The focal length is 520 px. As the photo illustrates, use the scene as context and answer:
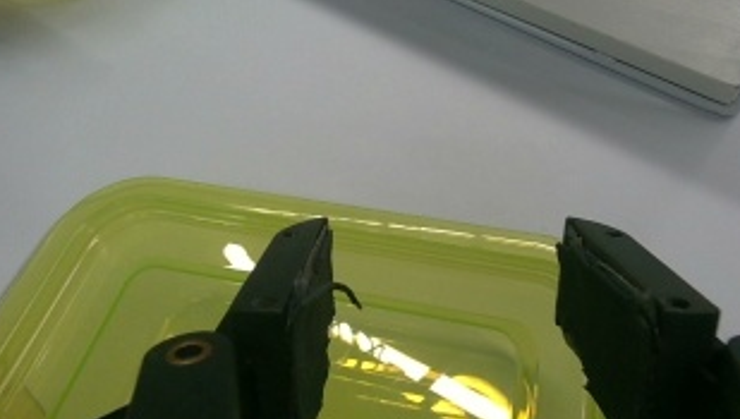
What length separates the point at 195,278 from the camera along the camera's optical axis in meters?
0.195

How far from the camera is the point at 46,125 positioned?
0.811ft

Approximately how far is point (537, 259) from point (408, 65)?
11.6cm

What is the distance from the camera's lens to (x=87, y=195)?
221 mm

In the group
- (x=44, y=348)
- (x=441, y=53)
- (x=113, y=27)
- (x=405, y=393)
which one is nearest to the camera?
(x=405, y=393)

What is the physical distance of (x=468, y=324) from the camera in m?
0.173

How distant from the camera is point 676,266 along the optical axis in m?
0.177

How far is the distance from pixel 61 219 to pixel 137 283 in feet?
0.153

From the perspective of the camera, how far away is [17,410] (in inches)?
6.79

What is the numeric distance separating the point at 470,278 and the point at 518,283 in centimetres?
1.7

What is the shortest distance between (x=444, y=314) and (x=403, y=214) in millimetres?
44

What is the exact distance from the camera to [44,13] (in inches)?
11.68

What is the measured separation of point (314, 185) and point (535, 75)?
0.114 m

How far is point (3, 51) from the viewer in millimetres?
280

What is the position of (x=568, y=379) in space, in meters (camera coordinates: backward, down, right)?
(-0.160, 0.054, 0.064)

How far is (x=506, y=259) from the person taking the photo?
0.602 feet

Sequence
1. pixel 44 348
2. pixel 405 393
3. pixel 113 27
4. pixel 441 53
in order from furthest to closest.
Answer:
1. pixel 113 27
2. pixel 441 53
3. pixel 44 348
4. pixel 405 393

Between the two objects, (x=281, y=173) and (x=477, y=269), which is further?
(x=281, y=173)

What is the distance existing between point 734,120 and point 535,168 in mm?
89

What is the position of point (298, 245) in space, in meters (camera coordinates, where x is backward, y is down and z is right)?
(-0.094, 0.007, -0.013)

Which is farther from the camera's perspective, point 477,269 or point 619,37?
point 619,37

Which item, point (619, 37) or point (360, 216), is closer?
point (360, 216)

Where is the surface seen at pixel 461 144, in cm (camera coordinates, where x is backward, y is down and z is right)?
(-21.8, -2.7, 3.9)
